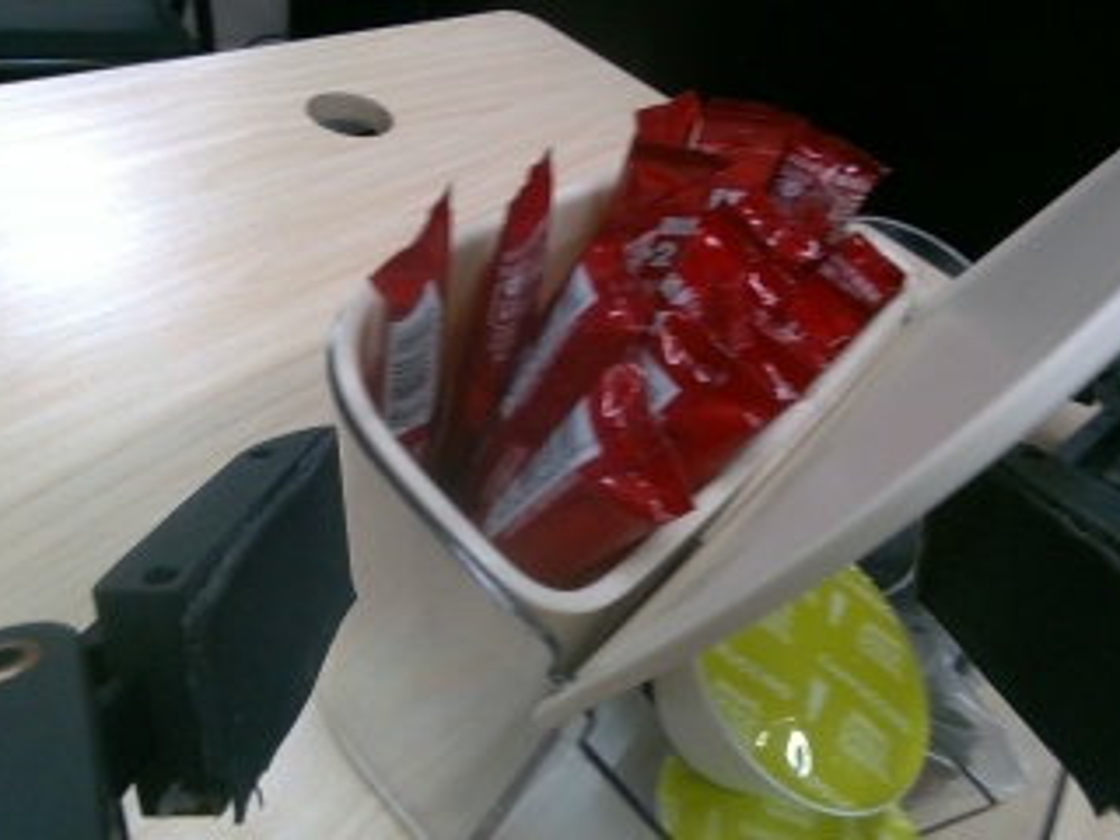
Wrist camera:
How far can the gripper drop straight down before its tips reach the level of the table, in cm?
14.7
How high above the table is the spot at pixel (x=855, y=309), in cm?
13.1
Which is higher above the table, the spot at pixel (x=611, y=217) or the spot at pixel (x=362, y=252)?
spot at pixel (x=611, y=217)
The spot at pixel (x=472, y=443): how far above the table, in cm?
10.4
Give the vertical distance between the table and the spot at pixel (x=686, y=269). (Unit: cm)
13.9
